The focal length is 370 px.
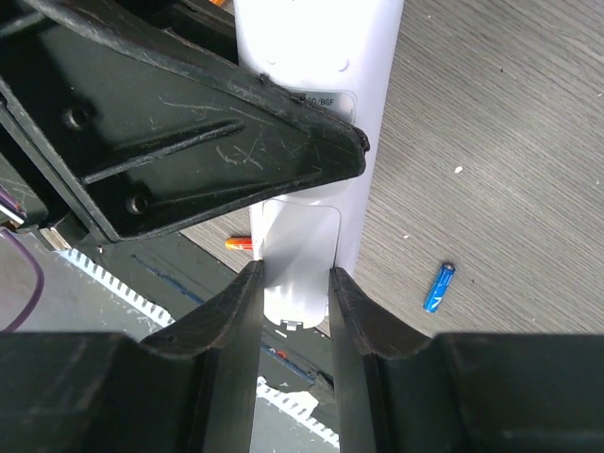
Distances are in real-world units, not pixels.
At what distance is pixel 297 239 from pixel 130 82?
73 millimetres

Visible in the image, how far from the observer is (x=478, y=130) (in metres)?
0.234

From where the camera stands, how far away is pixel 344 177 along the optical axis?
0.106 meters

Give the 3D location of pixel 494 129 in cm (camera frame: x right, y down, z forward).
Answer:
(12.0, -6.1, 23.1)

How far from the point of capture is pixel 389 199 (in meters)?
0.271

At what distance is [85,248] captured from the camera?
38.8cm

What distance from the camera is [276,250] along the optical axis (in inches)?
5.54

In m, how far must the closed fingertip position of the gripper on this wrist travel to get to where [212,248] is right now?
0.208

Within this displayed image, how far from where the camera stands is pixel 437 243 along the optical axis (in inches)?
10.84

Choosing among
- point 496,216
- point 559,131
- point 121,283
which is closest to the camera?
point 559,131

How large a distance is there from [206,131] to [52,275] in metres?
0.428

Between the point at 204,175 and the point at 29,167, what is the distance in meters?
0.049

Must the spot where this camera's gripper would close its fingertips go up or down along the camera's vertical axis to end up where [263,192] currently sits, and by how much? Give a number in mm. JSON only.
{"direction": "up", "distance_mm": 28}

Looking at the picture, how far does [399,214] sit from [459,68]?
104 mm

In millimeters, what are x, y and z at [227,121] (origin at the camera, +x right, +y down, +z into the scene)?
(-20, -28, 100)

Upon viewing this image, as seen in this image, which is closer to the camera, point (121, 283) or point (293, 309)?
point (293, 309)

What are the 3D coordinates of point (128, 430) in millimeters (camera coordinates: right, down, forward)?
(-18, 21, 37)

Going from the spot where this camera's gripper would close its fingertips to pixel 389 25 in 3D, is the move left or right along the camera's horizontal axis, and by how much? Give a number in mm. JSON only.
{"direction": "right", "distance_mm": 25}

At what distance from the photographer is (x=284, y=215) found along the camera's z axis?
0.436 ft

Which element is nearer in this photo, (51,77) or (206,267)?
(51,77)

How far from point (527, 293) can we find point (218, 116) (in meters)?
0.268

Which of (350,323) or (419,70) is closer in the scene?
(350,323)

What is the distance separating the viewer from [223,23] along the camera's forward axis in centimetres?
11.6

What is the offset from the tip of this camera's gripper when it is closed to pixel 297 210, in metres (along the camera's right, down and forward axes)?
(0.001, -0.023, -0.018)

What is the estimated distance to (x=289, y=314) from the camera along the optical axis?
0.150 m

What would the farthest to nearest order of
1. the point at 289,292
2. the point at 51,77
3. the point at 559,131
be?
the point at 559,131 → the point at 289,292 → the point at 51,77

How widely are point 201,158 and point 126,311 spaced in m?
0.371
